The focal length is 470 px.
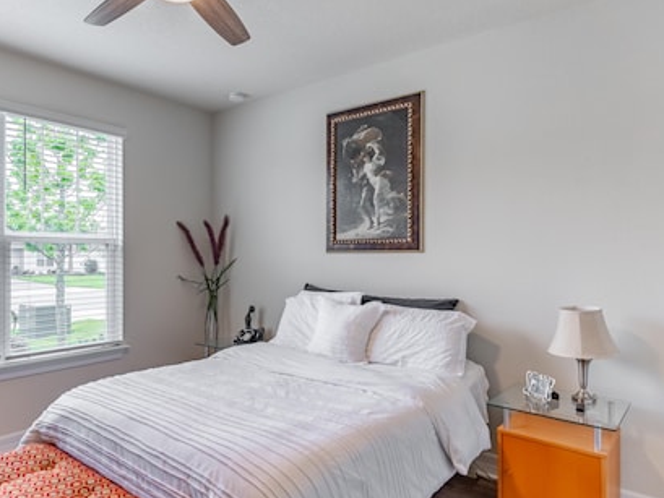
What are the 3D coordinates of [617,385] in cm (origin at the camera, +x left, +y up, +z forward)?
(-142, -69, 260)

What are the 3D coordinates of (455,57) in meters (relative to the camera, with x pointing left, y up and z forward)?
(-0.75, 1.20, 3.11)

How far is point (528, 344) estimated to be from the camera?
112 inches

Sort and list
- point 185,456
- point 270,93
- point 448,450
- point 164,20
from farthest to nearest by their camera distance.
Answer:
point 270,93 > point 164,20 > point 448,450 > point 185,456

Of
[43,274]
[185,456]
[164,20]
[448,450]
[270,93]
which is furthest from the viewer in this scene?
[270,93]

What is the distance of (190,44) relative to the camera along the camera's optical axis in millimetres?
2915

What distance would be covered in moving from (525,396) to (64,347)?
297 centimetres

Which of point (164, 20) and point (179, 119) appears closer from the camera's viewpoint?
point (164, 20)

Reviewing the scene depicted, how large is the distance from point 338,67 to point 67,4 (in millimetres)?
1803

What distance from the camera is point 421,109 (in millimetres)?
3223

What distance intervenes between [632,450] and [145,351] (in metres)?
3.23

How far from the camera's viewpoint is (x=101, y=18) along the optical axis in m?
2.10

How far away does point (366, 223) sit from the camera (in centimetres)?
344

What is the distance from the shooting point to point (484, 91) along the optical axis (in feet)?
9.91

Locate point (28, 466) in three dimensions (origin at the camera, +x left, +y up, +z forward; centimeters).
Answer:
(121, -86, 173)

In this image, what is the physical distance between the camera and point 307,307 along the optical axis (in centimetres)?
333

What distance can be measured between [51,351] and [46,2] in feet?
7.33

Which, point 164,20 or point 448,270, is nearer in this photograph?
point 164,20

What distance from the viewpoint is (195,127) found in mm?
4203

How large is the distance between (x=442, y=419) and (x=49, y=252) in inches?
108

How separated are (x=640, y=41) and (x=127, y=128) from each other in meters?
3.30

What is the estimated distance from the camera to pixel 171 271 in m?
3.95
